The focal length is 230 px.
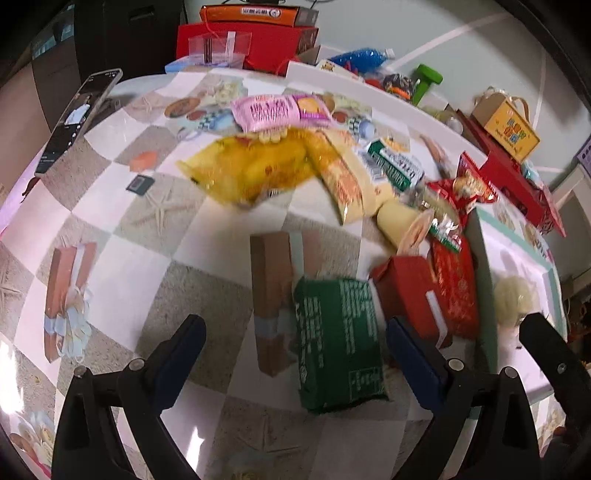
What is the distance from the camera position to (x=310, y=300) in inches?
4.59

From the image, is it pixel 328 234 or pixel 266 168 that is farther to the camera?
pixel 328 234

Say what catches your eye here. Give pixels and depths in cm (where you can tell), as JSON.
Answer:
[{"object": "green packet", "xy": [340, 343], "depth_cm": 10.9}, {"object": "pink packet", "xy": [273, 111], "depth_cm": 18.3}, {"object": "yellow bag", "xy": [251, 170], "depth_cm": 13.4}, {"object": "small red box", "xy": [410, 295], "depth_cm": 13.0}, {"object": "flat red packet", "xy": [454, 281], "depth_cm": 16.2}, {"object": "clear plastic box", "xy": [218, 48]}]

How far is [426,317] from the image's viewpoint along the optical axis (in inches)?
4.91

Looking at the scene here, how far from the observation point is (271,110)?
0.18 m

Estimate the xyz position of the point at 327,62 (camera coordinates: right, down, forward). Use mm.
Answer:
(69, -397, 343)

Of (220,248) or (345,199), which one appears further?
(345,199)

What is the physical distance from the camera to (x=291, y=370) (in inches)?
4.72

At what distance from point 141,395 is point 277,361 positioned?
0.08m

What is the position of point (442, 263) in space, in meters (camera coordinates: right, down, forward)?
(0.131, 0.008, 0.170)

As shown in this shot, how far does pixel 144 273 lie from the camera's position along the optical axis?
12.6cm

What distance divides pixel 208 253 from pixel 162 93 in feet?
0.86

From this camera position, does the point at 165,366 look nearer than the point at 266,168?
Yes

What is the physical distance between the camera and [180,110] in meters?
0.21

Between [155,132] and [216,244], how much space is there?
0.16 meters

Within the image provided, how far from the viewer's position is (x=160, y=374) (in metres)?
0.06

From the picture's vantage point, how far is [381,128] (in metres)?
0.25

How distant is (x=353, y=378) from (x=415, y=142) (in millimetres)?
307
